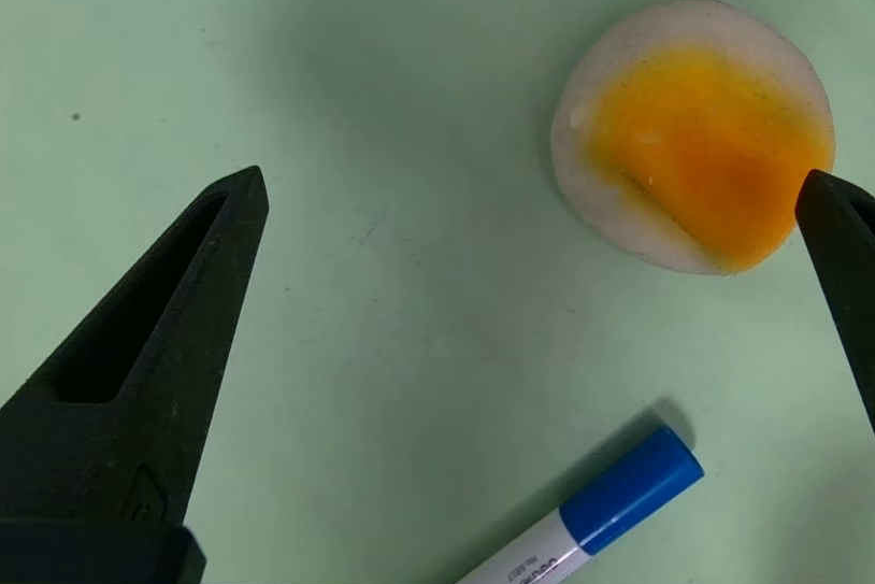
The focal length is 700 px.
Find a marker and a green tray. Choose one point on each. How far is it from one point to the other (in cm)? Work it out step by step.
Marker: pixel (657, 470), depth: about 18.2 cm
Green tray: pixel (102, 16), depth: about 17.1 cm
Gap across the image: about 18.1 cm
Depth gap = 18.2 - 17.1 = 1.1 cm
Straight-line distance = sqrt(gap across the image^2 + depth gap^2) = sqrt(18.1^2 + 1.1^2) = 18.1 cm
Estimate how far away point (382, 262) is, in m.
0.184
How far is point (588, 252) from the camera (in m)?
0.185
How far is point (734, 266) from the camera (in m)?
0.156
